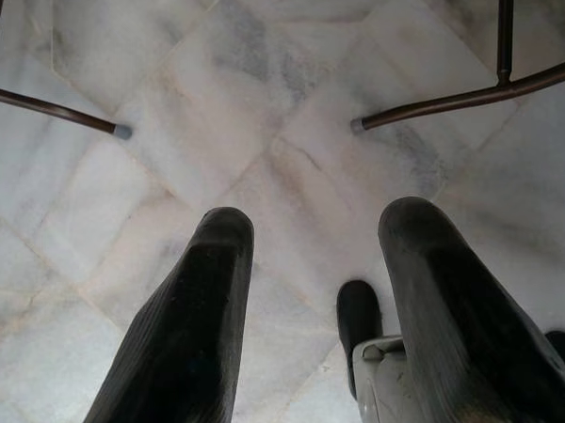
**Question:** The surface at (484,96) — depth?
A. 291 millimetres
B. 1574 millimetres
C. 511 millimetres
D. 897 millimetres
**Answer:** C

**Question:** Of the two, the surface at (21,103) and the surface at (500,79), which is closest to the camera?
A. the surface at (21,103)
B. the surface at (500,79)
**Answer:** B

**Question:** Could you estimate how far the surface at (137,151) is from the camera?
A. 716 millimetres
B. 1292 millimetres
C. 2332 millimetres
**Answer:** A

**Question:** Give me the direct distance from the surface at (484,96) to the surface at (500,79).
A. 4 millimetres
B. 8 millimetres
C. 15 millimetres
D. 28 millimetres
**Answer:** D

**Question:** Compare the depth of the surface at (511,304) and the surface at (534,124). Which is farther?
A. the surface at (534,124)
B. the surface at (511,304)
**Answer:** A

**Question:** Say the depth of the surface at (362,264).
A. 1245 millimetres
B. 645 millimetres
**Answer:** B

